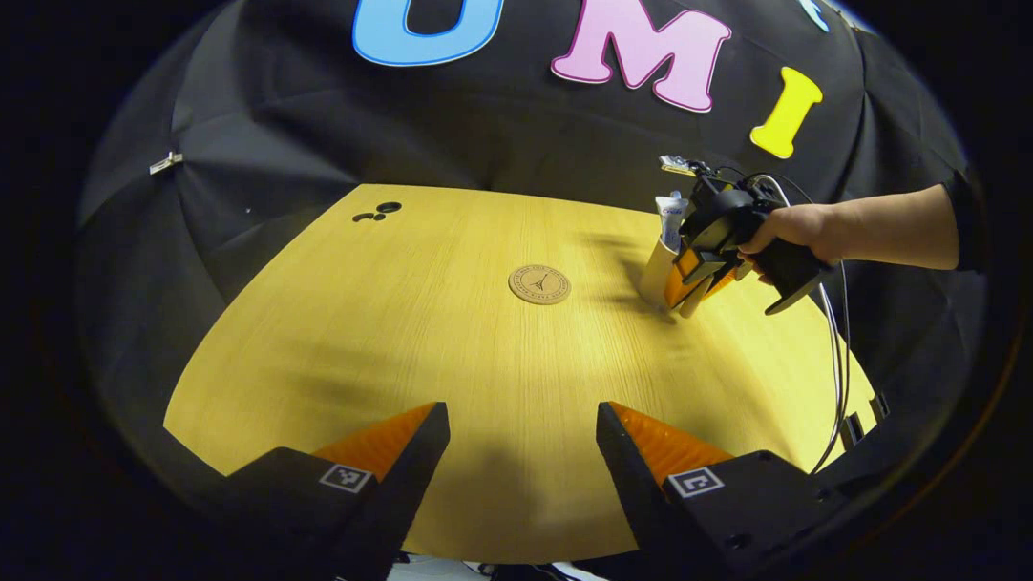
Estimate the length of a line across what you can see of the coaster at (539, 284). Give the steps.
Actual span ~ 9.3 cm
Opposite edges: (508, 284), (570, 284)
Span in pixels = 570 - 508 = 62 px
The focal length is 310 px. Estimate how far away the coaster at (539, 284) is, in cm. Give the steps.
Depth = focal length * actual span / span in pixels = 310 * 9.3 / 62 = 46.5 cm
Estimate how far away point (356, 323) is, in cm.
32.9
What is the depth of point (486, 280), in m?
0.436
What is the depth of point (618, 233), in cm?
62.0
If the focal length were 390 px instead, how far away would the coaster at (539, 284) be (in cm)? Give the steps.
Depth = focal length * actual span / span in pixels = 390 * 9.3 / 62 = 58.5 cm
